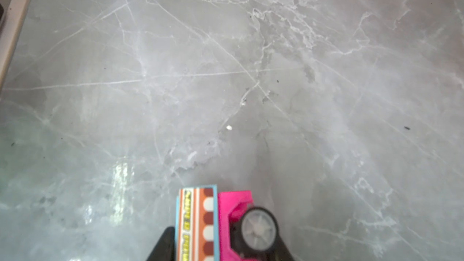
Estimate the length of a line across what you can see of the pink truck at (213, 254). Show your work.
Real size ≈ 2.7 cm
Edges: (176, 254), (266, 254)
Size in pixels = 266 - 176 = 90 px
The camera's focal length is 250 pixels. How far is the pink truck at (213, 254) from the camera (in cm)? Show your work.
Distance = focal length * real size / size in pixels = 250 * 2.7 / 90 = 7.5 cm
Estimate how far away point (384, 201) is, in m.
0.120
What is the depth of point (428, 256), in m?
0.110
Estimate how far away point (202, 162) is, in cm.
11.8
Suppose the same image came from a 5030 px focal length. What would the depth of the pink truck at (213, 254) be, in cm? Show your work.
Distance = focal length * real size / size in pixels = 5030 * 2.7 / 90 = 150.9 cm
